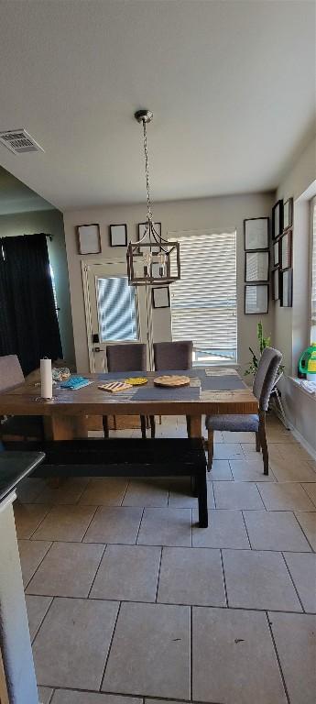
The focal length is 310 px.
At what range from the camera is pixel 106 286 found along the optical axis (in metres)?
4.04

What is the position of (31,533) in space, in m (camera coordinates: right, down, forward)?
(-0.77, 1.10, 1.85)

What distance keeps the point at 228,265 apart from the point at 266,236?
55 centimetres

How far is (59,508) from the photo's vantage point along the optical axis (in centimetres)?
210

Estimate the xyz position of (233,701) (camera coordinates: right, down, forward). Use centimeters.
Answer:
(25, 117, 102)

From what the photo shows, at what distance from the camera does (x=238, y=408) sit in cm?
178

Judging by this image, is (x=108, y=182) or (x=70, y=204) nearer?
(x=108, y=182)

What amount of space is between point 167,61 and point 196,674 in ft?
9.07

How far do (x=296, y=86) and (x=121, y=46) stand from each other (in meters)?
1.07

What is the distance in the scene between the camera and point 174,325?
4.02 metres

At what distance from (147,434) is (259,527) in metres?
1.52

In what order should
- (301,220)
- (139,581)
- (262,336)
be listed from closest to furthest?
1. (139,581)
2. (301,220)
3. (262,336)

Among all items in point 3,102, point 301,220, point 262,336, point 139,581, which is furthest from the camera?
point 262,336

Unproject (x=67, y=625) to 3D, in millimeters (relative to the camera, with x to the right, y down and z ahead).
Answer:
(-383, 1155, 1290)

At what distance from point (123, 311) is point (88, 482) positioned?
89.5 inches

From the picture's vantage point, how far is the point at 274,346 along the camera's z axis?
384 centimetres

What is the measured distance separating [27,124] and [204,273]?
2371mm

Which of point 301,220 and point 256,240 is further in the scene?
point 256,240

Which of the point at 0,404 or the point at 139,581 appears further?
the point at 0,404

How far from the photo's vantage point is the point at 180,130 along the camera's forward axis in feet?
7.45

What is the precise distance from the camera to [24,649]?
0.85m

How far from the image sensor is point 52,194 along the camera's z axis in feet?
11.1

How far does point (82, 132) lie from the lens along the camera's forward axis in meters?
2.22
